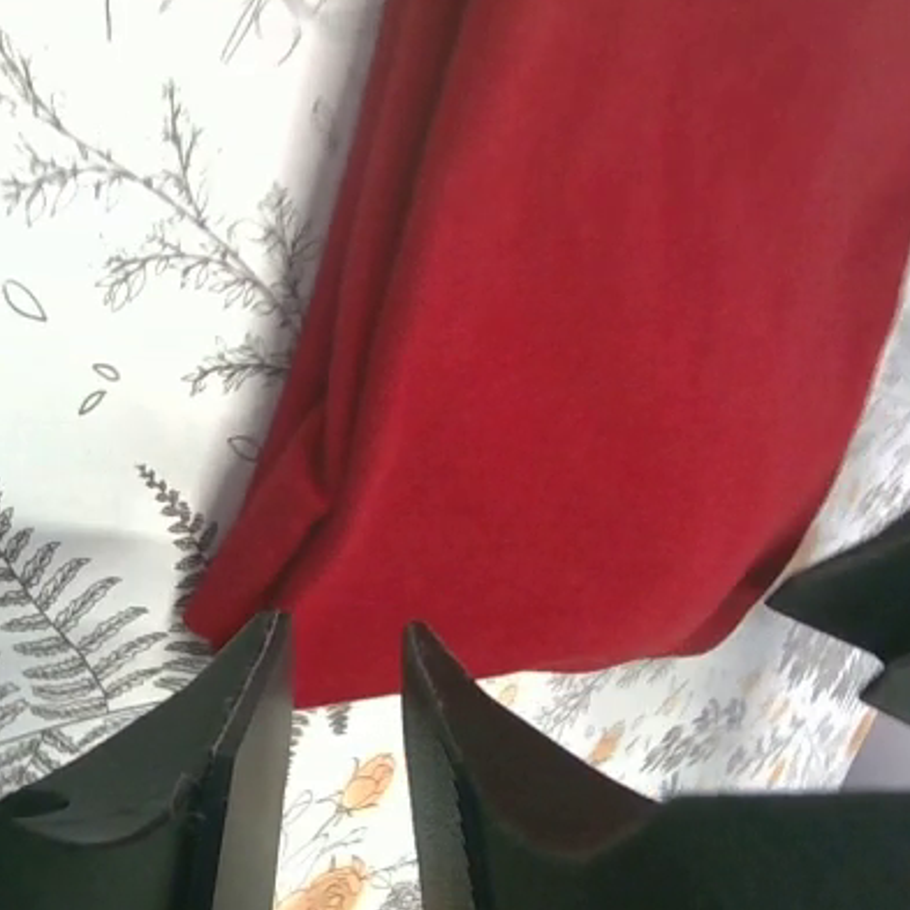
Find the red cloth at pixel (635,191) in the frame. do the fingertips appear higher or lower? lower
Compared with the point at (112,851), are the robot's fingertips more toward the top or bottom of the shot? top
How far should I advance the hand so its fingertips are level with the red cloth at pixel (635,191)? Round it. about 9 centimeters
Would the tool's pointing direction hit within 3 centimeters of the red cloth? no
